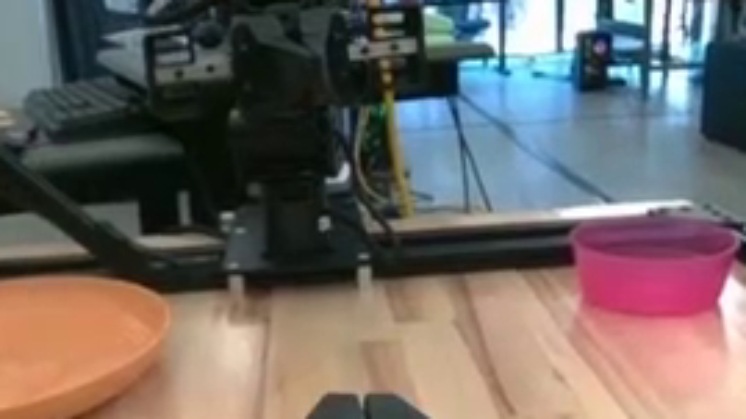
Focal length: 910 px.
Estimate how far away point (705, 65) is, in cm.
487.0
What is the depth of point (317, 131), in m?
0.72
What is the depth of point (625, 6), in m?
5.55
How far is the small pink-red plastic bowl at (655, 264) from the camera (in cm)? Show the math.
Actual size ~ 10.4 cm
Edges: (578, 267), (730, 267)
Size in pixels = 730 - 578 = 152 px
Distance from the camera = focal length * actual size / size in pixels = 910 * 10.4 / 152 = 62.3 cm
